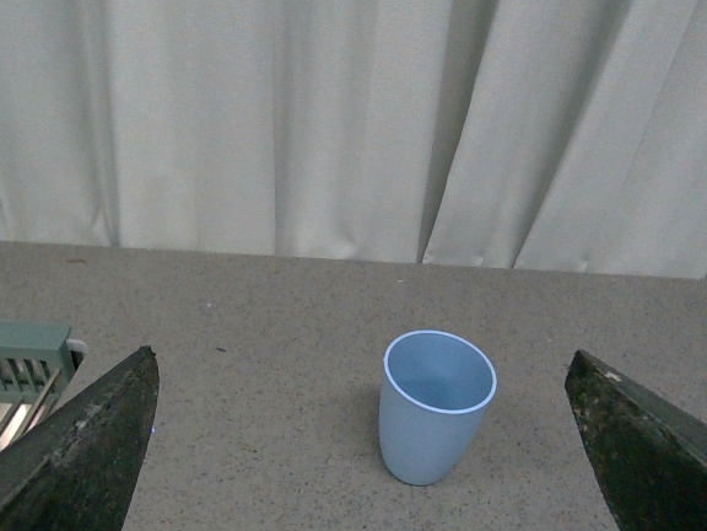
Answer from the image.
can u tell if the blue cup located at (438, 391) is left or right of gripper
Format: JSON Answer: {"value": "right"}
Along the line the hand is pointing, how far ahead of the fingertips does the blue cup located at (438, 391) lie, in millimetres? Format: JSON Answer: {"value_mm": 217}
